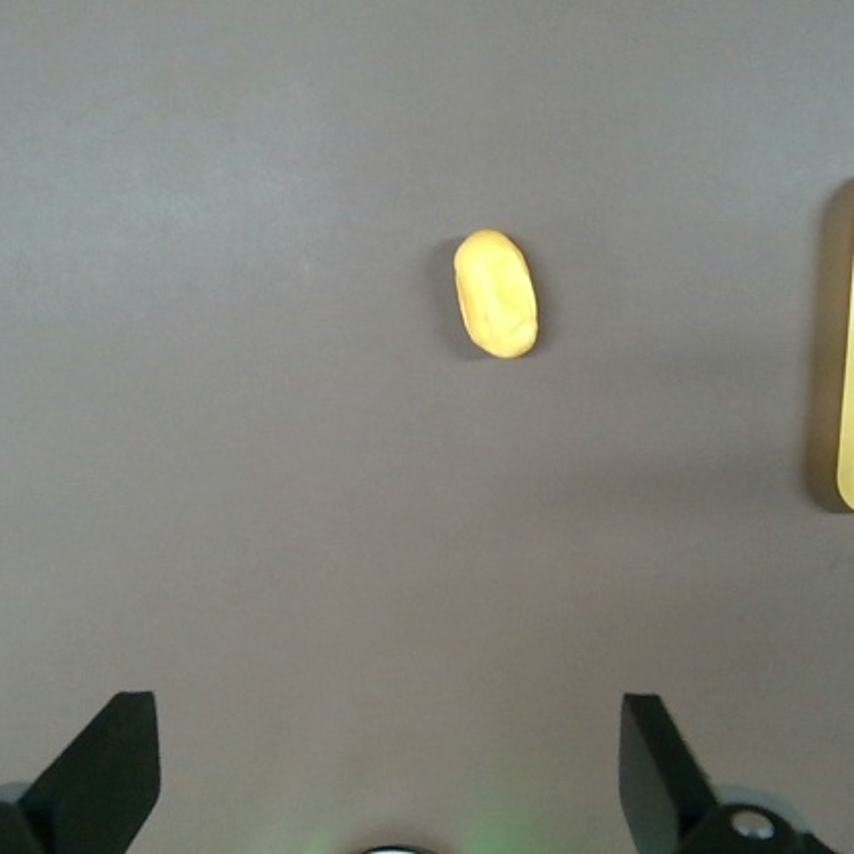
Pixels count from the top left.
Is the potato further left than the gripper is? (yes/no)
No.

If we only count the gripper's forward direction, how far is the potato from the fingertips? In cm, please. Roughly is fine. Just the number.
39

